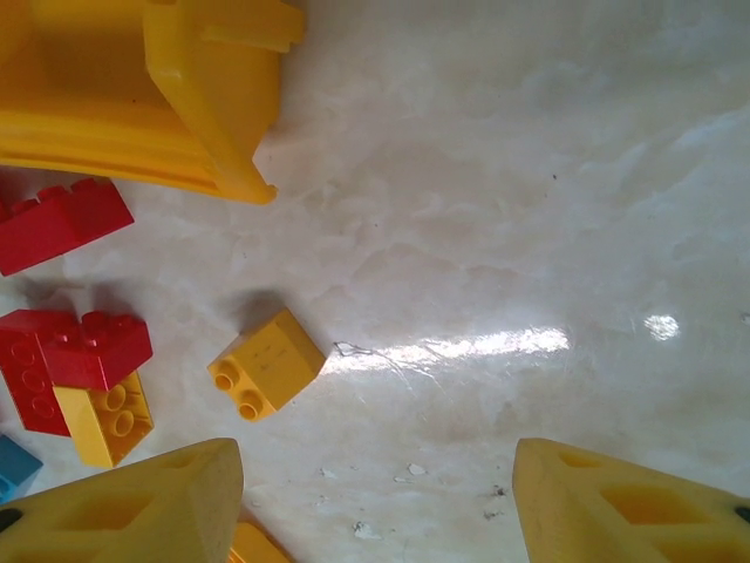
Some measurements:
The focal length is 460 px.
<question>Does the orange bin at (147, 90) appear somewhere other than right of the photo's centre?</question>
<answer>Yes.</answer>
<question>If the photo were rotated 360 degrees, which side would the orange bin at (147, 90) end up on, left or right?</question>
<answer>Left.</answer>
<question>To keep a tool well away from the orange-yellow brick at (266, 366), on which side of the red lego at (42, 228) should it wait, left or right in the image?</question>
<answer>Left.</answer>
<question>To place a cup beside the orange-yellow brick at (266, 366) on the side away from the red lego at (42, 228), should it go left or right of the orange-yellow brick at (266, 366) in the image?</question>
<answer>Right.</answer>
